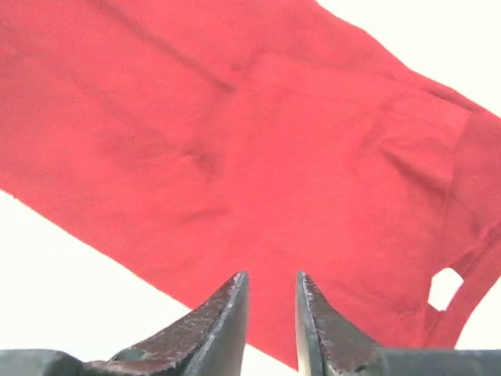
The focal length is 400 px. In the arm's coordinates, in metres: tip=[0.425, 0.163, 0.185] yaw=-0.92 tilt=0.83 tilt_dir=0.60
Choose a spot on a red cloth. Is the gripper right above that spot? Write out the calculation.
Red cloth: at (208, 136)
Spot straight below the gripper: (268, 245)
Gap right in the picture ≈ -0.047 m
Gap up in the picture ≈ 0.086 m
Picture right, in the arm's axes = (cos(yaw), sin(yaw)) = (cos(-0.92), sin(-0.92)) = (0.606, -0.796)
Picture up, in the arm's axes = (-sin(yaw), cos(yaw)) = (0.796, 0.606)
Move = gap right × picture right + gap up × picture up = -0.047 × (0.606, -0.796) + 0.086 × (0.796, 0.606) = (0.040, 0.090) m
New position = tip + move = (0.425, 0.163) + (0.040, 0.090) = (0.465, 0.253) m
Distance to move = √(0.040² + 0.090²) = 0.098 m
Lined up (within 0.02 m)? 0.098 ≥ 0.02, so no
